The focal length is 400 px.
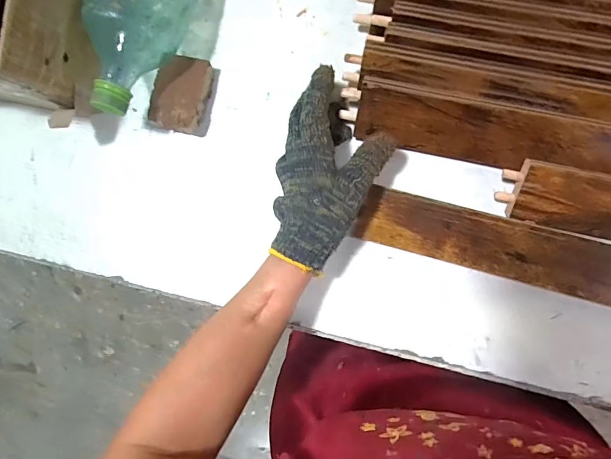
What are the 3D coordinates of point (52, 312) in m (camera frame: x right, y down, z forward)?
(-0.887, 0.289, 1.398)

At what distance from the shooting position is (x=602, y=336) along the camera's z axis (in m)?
0.372

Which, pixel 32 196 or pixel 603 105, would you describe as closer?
pixel 603 105

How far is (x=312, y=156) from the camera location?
32.8 centimetres

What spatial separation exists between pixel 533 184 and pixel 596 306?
130 mm

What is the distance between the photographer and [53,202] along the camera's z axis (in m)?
0.436

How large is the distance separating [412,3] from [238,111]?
0.620ft

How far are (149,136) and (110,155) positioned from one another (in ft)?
0.153

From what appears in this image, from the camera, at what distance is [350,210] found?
0.327m

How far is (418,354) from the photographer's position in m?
0.394

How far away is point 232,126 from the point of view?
0.417m

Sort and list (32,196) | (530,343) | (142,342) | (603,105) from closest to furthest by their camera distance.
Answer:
(603,105) → (530,343) → (32,196) → (142,342)

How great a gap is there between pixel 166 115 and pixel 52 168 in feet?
0.503

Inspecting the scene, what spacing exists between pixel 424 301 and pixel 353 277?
0.073 meters

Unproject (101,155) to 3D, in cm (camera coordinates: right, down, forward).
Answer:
(-21.4, -7.7, 41.9)

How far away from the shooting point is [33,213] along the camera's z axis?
440 mm

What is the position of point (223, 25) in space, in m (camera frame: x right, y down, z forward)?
(-0.084, -0.209, 0.409)

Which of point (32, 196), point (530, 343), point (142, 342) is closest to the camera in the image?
point (530, 343)

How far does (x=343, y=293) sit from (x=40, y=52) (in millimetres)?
339

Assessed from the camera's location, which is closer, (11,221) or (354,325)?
(354,325)

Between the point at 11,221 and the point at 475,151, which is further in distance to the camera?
the point at 11,221

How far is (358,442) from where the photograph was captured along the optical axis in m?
0.260

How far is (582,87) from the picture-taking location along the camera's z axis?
1.057 feet
